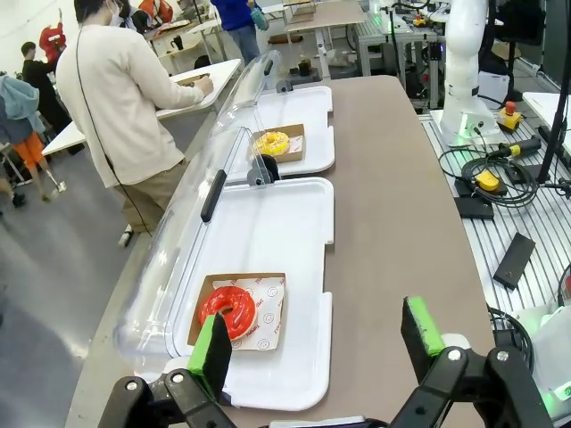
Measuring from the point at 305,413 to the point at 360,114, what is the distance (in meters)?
0.769

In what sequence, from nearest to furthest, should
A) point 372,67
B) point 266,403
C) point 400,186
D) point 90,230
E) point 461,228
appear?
point 266,403 → point 461,228 → point 400,186 → point 90,230 → point 372,67

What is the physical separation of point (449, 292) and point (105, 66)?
101.2 centimetres

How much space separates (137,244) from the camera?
2022mm

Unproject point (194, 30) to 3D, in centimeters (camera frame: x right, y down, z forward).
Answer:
(-94.8, -198.3, 293.3)

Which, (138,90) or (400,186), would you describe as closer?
(400,186)

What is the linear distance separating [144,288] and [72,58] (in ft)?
2.709

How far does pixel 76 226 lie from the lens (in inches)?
92.88

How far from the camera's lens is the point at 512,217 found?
0.685 metres

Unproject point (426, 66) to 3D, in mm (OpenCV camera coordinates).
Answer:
(1256, -1338, 2443)

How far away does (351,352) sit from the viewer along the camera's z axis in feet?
1.403

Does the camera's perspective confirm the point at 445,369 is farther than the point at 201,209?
No

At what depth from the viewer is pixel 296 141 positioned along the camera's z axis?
32.32 inches

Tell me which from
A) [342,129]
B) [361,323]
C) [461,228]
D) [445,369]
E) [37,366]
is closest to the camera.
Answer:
[445,369]

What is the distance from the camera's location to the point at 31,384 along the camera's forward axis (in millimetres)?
1342

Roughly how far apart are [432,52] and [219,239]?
7.633 ft

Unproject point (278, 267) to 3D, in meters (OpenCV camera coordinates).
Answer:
(-0.010, 0.086, 0.553)

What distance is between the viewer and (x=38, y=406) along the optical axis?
123.7 cm

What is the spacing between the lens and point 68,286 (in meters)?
1.867

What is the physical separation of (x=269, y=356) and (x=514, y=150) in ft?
2.952

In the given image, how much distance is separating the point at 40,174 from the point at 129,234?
6.511 ft

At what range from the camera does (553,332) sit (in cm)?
38.0
